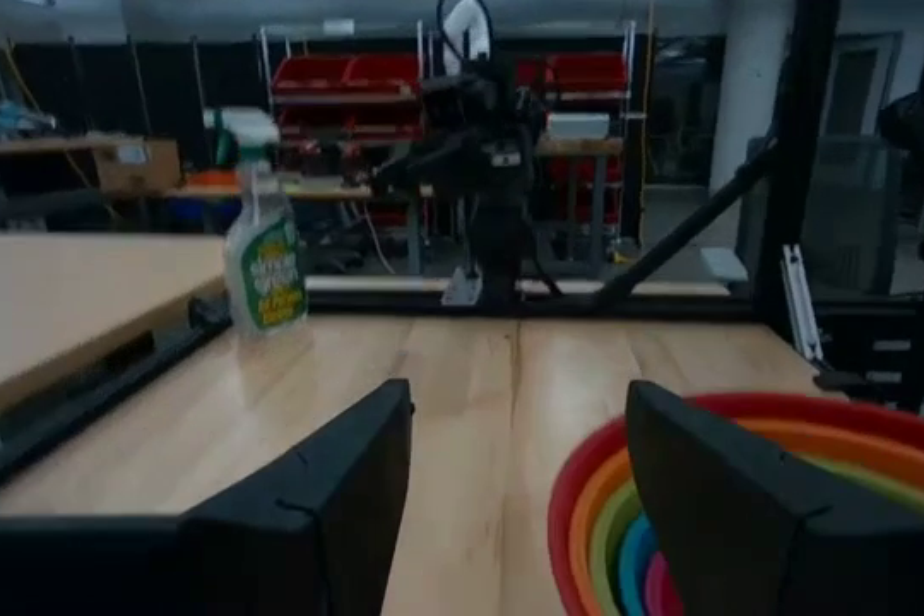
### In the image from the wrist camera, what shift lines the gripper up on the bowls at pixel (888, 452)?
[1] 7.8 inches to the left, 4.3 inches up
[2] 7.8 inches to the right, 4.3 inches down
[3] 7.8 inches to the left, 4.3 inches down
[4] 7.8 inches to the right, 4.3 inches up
[2]

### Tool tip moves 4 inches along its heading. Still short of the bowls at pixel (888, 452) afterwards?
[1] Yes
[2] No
[1]

